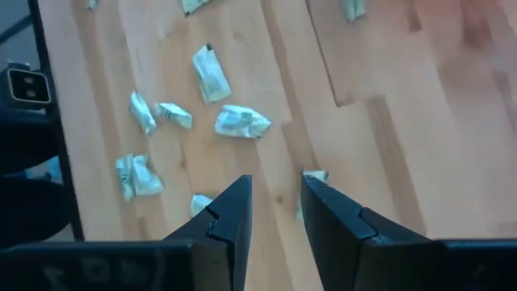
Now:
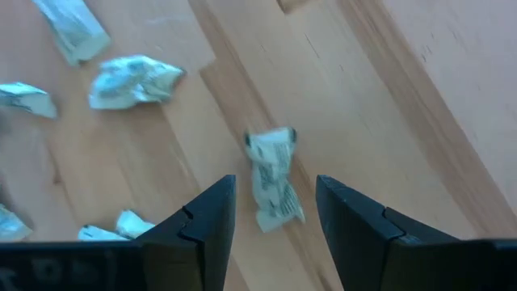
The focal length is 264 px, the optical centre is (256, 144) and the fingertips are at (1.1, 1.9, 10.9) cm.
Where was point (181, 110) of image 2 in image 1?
[266, 145]
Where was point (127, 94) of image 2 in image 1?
[239, 130]
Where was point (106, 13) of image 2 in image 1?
[233, 77]
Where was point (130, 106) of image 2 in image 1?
[237, 136]
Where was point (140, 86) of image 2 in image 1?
[247, 127]
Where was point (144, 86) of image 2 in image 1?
[249, 128]
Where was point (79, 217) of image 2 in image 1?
[193, 188]
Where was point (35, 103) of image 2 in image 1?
[183, 120]
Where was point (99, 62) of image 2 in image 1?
[223, 104]
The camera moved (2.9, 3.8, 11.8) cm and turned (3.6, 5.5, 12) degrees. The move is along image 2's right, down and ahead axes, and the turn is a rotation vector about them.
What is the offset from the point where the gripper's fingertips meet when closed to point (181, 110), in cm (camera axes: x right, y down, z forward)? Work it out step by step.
Match in image 1: (266, 145)
Lens distortion: small
With the camera's turn undone = (266, 145) rotated by (-3.6, -5.5, -12) degrees = (243, 162)
Disparity in x = 243 - 181 = 62 px
Pixels from centre = 243 - 256 = -13 px
Depth = (focal length · move right - pixels from centre · move ahead) / disparity = (264 · 2.9 - (-13) · 11.8) / 62 = (765.6 - (-153.4)) / 62 = 919 / 62 = 14.8 cm
Right of the camera = (x - centre x) · depth / focal length = (181 - 256) · 14.8 / 264 = -4.2 cm
Down from the camera = (y - centre y) · depth / focal length = (110 - 144) · 14.8 / 264 = -1.9 cm
Offset = (right, down, depth) - fingertips = (-4.2, -1.9, 14.8) - (1.1, 1.9, 10.9) = (-5.3, -3.8, 3.9) cm
Is that point where the fingertips would close? no
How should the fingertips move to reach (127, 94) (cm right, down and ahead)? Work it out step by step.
Match in image 1: (239, 130)
Lens distortion: small
With the camera's turn undone = (239, 130) rotated by (-3.6, -5.5, -12) degrees = (213, 153)
Disparity in x = 213 - 127 = 86 px
Pixels from centre = 213 - 256 = -43 px
Depth = (focal length · move right - pixels from centre · move ahead) / disparity = (264 · 2.9 - (-43) · 11.8) / 86 = (765.6 - (-507.4)) / 86 = 1273 / 86 = 14.8 cm
Right of the camera = (x - centre x) · depth / focal length = (127 - 256) · 14.8 / 264 = -7.2 cm
Down from the camera = (y - centre y) · depth / focal length = (94 - 144) · 14.8 / 264 = -2.8 cm
Offset = (right, down, depth) - fingertips = (-7.2, -2.8, 14.8) - (1.1, 1.9, 10.9) = (-8.3, -4.7, 3.9) cm
Is that point where the fingertips would close? no
